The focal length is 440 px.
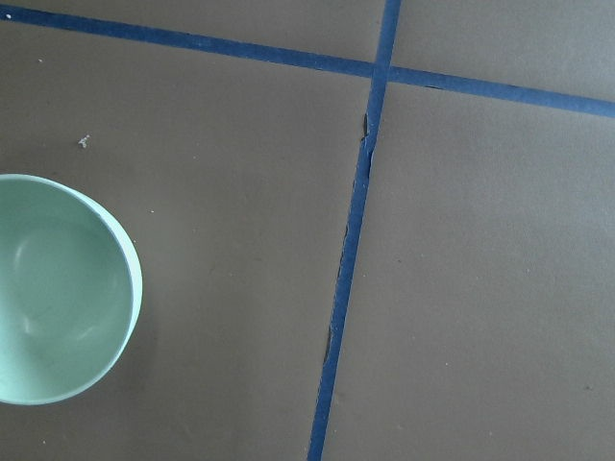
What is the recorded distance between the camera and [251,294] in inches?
12.20

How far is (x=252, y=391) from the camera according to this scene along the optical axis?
316mm

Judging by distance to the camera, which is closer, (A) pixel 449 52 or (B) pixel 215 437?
(A) pixel 449 52

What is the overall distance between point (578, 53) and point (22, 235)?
38.5cm

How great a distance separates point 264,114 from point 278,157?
2.9 centimetres

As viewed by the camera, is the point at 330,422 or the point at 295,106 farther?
the point at 330,422

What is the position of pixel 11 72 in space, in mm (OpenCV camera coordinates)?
(-199, -105, 296)

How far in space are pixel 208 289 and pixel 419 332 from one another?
151 mm

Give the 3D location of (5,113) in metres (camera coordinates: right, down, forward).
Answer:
(-0.205, -0.078, 0.299)

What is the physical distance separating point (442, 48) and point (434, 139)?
0.195ft

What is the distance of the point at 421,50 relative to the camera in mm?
293

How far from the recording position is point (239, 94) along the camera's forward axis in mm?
297

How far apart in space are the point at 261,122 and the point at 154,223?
101 mm

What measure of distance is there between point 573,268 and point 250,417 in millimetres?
249

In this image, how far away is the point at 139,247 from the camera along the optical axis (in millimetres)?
307

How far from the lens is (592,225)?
304 mm

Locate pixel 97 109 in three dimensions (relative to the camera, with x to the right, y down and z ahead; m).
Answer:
(-0.142, -0.081, 0.298)

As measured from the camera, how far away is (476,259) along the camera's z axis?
0.31m

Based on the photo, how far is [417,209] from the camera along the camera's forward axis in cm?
30.3

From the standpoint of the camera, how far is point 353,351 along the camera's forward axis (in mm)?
313
